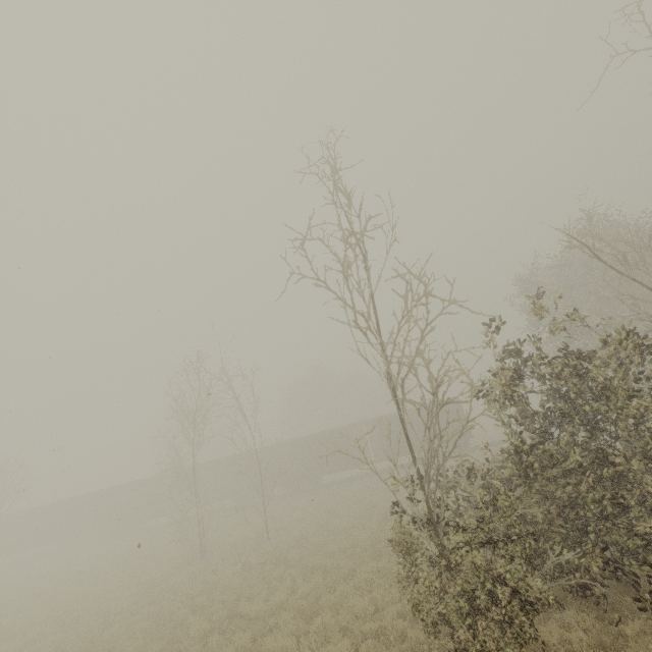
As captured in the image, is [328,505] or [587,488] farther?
[328,505]

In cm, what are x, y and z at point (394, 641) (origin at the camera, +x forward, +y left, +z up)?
(803, -169, -777)

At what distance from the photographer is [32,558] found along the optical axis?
111ft

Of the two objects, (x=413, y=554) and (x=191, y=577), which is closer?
(x=413, y=554)

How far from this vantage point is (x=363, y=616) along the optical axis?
9.40 m

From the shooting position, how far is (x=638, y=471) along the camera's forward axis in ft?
21.5

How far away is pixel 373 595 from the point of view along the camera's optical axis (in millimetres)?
10328

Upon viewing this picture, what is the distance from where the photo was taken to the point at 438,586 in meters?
6.16

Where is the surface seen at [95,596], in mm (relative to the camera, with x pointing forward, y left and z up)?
(17359, 12287, -14403)

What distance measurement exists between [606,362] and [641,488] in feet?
8.52

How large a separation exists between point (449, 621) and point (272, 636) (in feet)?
17.6

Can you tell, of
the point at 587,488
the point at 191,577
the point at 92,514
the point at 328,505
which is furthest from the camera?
the point at 92,514

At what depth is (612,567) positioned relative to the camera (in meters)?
7.06

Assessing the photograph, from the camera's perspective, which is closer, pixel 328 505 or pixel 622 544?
pixel 622 544

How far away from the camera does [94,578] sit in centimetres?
2081

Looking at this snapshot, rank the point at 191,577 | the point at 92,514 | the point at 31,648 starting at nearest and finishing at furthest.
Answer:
the point at 31,648, the point at 191,577, the point at 92,514

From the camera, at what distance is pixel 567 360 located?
659 centimetres

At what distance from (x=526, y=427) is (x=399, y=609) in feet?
20.8

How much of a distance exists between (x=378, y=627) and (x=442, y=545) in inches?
164

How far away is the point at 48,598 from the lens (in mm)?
17938

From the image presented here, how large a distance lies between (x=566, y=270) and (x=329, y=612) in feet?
76.2
